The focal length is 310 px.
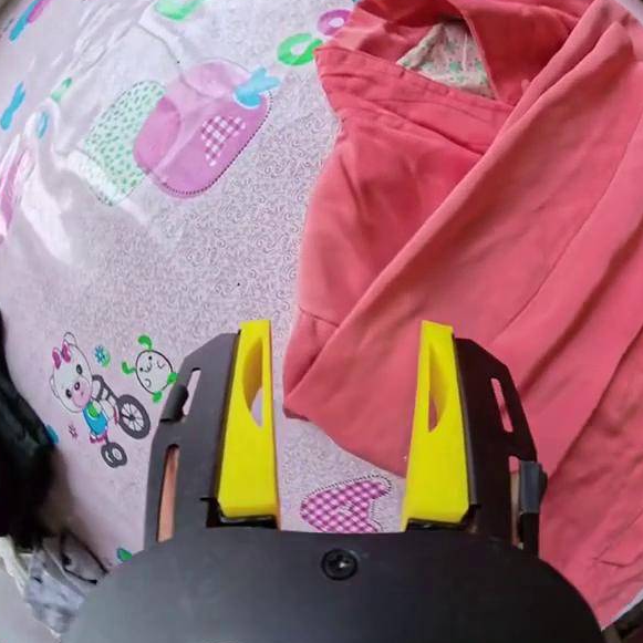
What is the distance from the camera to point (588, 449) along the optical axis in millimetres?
218

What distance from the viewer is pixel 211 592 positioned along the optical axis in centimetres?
4.0

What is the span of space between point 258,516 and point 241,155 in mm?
288

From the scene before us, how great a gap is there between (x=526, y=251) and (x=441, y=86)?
153 mm

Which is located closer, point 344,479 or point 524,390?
point 524,390

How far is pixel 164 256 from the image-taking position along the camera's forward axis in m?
0.285

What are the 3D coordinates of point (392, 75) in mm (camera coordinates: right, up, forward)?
(57, 203, 205)

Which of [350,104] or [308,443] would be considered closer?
[350,104]

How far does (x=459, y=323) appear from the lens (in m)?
0.211

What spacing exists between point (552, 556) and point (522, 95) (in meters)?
0.474

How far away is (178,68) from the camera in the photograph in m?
0.262

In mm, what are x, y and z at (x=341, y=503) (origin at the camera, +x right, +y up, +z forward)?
(19, -184, 283)

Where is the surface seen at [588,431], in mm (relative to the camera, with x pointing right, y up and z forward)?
(252, -103, 216)

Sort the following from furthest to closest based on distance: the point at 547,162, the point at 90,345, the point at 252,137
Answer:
1. the point at 90,345
2. the point at 252,137
3. the point at 547,162

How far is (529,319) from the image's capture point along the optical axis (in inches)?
8.11

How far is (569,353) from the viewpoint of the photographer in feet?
0.682

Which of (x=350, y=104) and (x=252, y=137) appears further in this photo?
(x=252, y=137)

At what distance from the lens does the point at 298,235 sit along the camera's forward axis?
0.853ft

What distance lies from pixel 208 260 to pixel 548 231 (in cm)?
29.4

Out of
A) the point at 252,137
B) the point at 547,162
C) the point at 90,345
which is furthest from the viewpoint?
the point at 90,345

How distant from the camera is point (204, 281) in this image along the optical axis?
28.0 cm

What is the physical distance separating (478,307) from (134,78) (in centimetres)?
45.8

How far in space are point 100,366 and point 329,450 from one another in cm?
29.2
